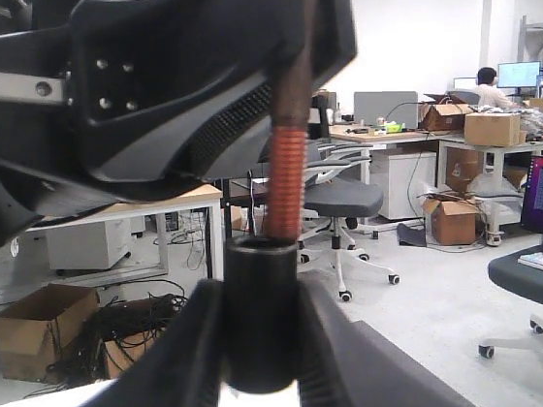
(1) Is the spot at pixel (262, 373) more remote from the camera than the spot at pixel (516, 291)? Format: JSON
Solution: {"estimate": false}
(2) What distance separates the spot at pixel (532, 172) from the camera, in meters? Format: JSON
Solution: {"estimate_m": 1.89}
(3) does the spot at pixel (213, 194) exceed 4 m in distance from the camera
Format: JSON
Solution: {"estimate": false}
